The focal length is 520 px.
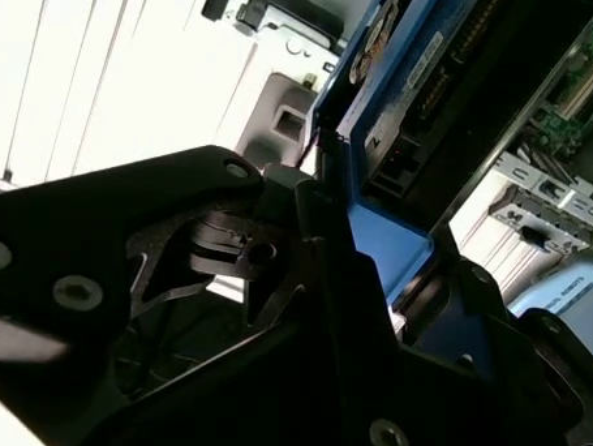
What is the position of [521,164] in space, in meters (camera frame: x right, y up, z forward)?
(0.153, 0.040, 0.339)

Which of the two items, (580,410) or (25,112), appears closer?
(580,410)

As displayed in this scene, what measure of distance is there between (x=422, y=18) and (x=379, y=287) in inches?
3.27

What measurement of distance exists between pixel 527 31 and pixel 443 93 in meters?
0.02

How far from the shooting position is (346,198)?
0.424 feet

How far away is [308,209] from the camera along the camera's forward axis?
0.11 metres

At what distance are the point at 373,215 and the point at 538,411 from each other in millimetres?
60

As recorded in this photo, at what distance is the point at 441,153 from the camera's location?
0.416ft

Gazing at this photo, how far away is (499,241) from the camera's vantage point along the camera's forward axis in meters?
0.57

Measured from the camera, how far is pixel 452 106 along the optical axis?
122 millimetres

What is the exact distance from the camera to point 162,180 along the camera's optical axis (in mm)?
96

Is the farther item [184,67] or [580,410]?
[184,67]

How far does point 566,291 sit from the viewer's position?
561 millimetres

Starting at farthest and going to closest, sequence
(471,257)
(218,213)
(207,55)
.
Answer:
(471,257), (207,55), (218,213)

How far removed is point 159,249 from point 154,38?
44.3cm

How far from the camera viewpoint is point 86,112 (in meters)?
0.53

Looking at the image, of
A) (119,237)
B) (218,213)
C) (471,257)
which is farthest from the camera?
(471,257)

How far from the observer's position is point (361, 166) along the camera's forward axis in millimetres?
143

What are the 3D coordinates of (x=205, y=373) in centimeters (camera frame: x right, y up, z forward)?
(-1.2, -2.1, 7.2)

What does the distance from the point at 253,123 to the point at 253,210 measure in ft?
1.38

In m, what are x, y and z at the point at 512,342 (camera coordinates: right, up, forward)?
(0.041, -0.023, 0.095)

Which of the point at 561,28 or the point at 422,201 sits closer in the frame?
the point at 561,28

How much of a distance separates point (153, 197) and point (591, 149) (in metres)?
0.49
